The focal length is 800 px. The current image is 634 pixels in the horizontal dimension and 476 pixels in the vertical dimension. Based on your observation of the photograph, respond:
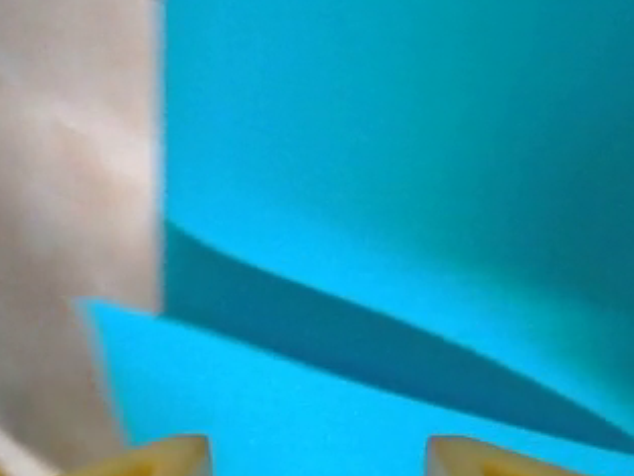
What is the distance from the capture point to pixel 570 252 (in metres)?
0.104

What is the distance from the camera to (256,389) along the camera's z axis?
153 mm

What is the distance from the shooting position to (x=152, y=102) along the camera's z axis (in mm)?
153

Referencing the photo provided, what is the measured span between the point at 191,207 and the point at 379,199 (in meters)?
0.045

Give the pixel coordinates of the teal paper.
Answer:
(479, 45)

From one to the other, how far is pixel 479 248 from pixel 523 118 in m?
0.020

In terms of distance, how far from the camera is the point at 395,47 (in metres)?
0.114

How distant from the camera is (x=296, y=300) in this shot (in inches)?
5.51

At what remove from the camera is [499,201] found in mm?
109

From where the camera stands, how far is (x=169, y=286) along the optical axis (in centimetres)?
16.4

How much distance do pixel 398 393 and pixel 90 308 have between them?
0.285 feet

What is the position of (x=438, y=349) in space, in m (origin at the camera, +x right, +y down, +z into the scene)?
(0.018, 0.017, 0.122)

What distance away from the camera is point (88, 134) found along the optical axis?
0.560 ft

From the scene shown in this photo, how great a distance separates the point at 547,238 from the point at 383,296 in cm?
3.1

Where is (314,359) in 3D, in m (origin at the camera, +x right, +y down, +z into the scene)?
(0.000, 0.021, 0.141)

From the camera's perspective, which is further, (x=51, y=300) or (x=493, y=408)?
(x=51, y=300)

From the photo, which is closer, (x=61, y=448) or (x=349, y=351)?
(x=349, y=351)
